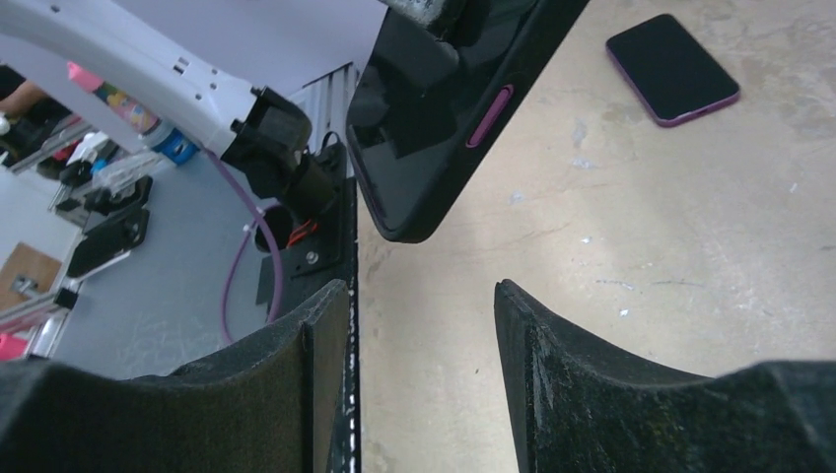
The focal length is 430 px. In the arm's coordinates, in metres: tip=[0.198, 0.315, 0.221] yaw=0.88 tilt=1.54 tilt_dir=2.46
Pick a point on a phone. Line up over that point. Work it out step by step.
Phone: at (680, 81)
Going straight down, the gripper lands at: (421, 287)
Offset right in the image: about 0.177 m
Offset up in the image: about 0.283 m
Image right, in the arm's axes = (cos(yaw), sin(yaw)) = (cos(0.88), sin(0.88)) = (0.637, 0.771)
Image up, in the arm's axes = (-sin(yaw), cos(yaw)) = (-0.771, 0.637)
Move = offset right * image right + offset up * image up = 0.177 * (0.637, 0.771) + 0.283 * (-0.771, 0.637) = (-0.105, 0.317) m
Target = tip + move = (0.198, 0.315) + (-0.105, 0.317) = (0.093, 0.632) m
Distance to move = sqrt((-0.105)^2 + 0.317^2) = 0.334 m
Lined up before moving (within 0.02 m)? 0.334 >= 0.02, so no
